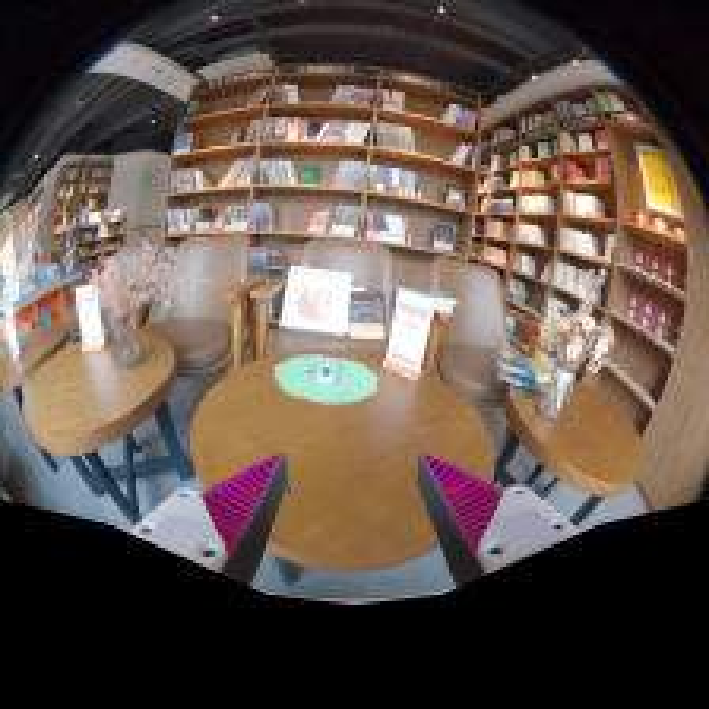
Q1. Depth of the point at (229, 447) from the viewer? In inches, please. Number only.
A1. 16.4

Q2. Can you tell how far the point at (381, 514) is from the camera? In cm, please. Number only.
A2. 34.3

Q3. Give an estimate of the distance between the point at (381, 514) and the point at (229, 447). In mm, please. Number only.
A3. 268

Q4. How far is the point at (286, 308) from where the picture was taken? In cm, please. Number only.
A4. 118.3

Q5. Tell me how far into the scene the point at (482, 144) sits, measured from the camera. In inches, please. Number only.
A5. 126.3

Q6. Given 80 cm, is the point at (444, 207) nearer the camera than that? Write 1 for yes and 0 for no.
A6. 0

